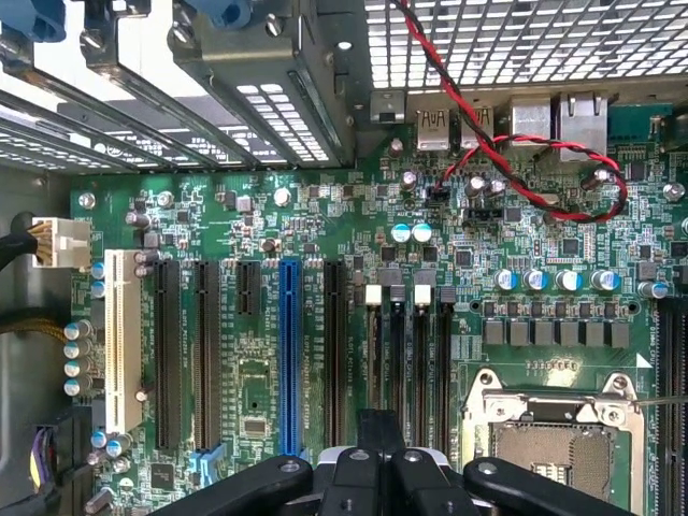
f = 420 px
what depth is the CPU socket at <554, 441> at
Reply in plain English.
0.185 meters from the camera.
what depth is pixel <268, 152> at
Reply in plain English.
0.174 meters from the camera.
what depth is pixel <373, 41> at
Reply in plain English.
0.121 meters from the camera.
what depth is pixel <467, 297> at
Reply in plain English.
0.191 meters from the camera.
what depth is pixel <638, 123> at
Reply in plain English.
0.173 meters from the camera.
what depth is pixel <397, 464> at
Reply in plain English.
0.104 meters from the camera.
